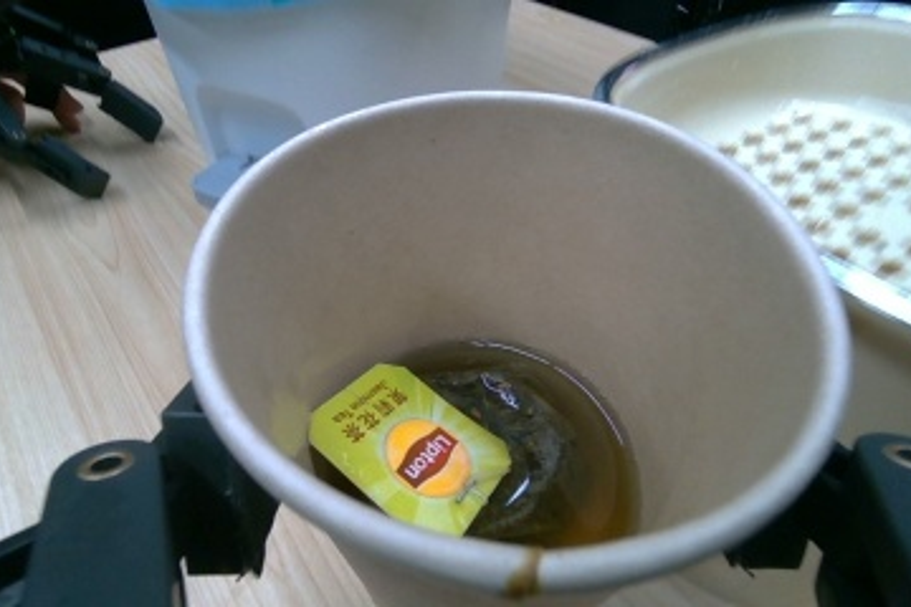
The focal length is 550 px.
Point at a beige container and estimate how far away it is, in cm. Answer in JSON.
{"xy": [520, 218], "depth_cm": 10.8}
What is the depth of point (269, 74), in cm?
24.9
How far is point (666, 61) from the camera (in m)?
0.15
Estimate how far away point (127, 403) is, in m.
0.23
